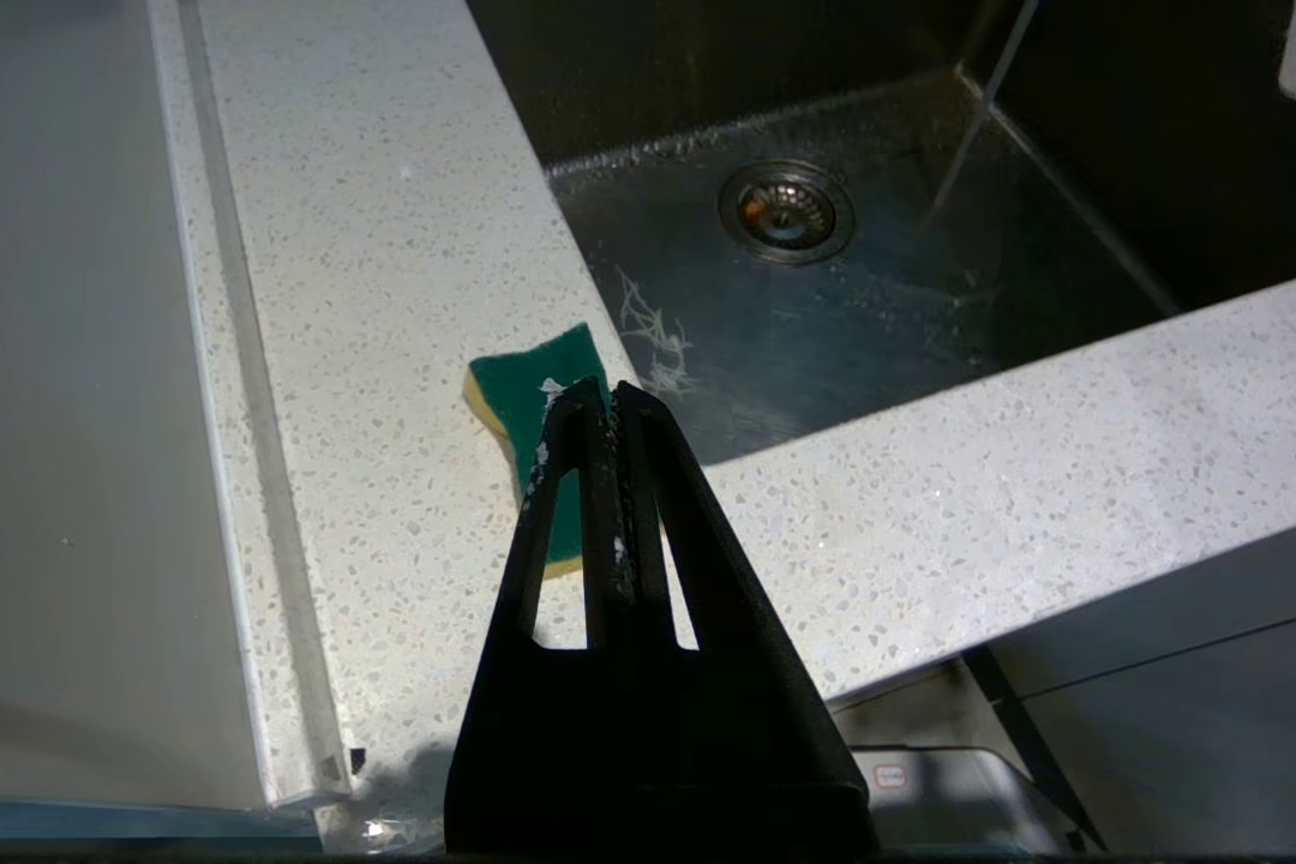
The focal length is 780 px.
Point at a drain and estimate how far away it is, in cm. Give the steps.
Location: (787, 211)
Edge pixels: (720, 213), (853, 213)
Size in the image = 853 - 720 = 133 px
Real size ≈ 11.1 cm
Depth = focal length · real size / size in the image = 780 · 11.1 / 133 = 65.1 cm
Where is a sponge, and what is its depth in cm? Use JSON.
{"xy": [516, 382], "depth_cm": 31.7}
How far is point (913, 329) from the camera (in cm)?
59.6
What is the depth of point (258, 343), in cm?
34.2
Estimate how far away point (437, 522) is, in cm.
30.1
